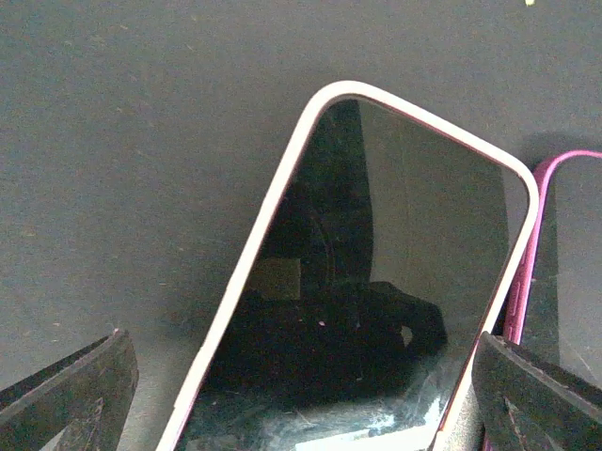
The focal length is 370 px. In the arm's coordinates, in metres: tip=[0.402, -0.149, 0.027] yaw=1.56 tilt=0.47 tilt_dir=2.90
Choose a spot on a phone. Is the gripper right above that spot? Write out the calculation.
Phone: at (377, 265)
Spot straight below the gripper: (301, 346)
Offset right in the image ≈ 0.022 m
Offset up in the image ≈ 0.023 m
Image right, in the arm's axes = (cos(yaw), sin(yaw)) = (cos(1.56), sin(1.56)) = (0.011, 1.000)
Image up, in the arm's axes = (-sin(yaw), cos(yaw)) = (-1.000, 0.011)
Move = offset right × image right + offset up × image up = 0.022 × (0.011, 1.000) + 0.023 × (-1.000, 0.011) = (-0.023, 0.022) m
Goal = tip + move = (0.402, -0.149) + (-0.023, 0.022) = (0.379, -0.127) m
Distance to move = √((-0.023)² + 0.022²) = 0.032 m
Lined up (within 0.02 m)? 0.032 ≥ 0.02, so no
